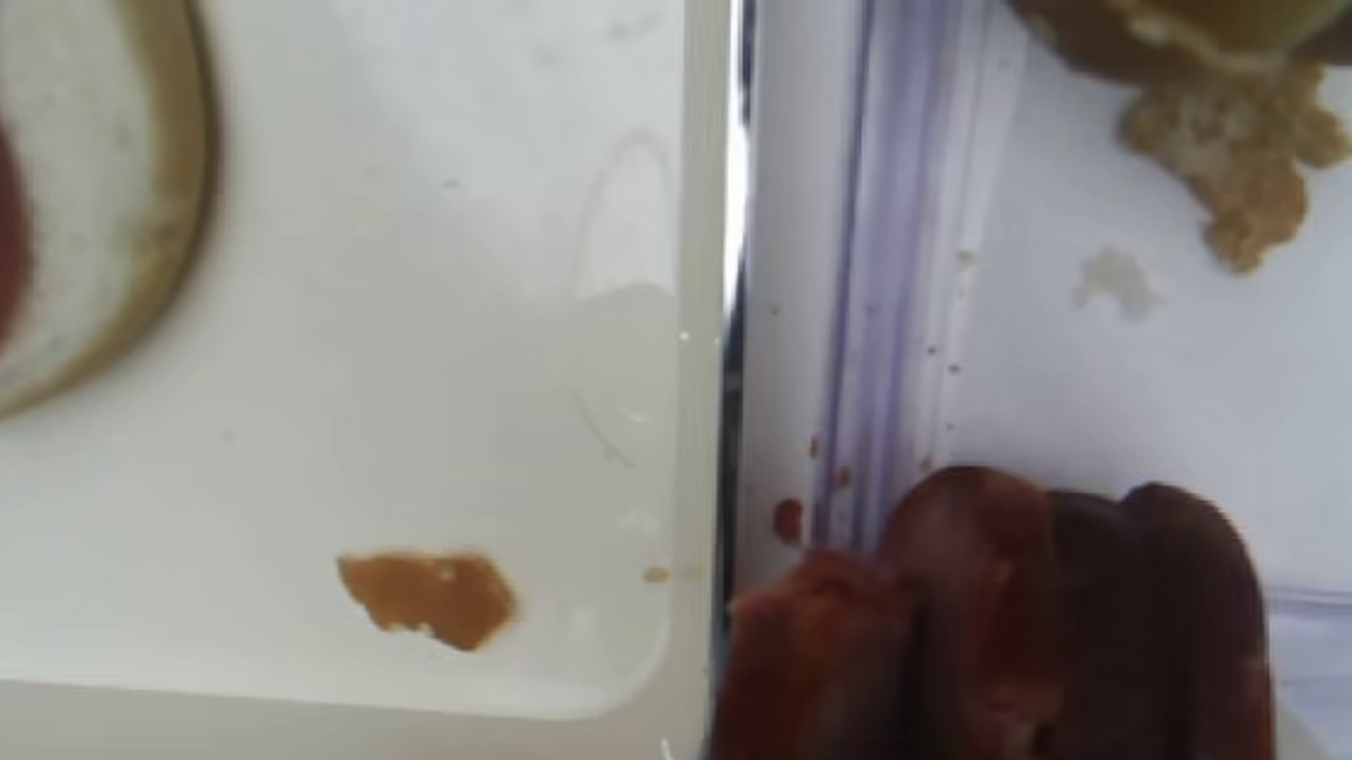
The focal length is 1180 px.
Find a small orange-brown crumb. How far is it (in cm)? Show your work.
Pixel: (428, 598)
Endpoints: (352, 598), (517, 603)
Apparent size = √((517 - 352)² + (603 - 598)²) = 165 px
Physical size ≈ 2.5 cm
Distance = focal length × physical size / apparent size = 1180 × 2.5 / 165 = 17.9 cm
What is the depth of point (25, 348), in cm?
15.2
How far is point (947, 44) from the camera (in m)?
0.147
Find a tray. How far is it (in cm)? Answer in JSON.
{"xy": [467, 290], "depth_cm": 16.1}
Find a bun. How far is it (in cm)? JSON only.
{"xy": [93, 219], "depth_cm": 14.7}
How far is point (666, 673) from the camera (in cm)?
18.2
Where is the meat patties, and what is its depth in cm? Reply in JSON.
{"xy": [1086, 732], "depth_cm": 11.9}
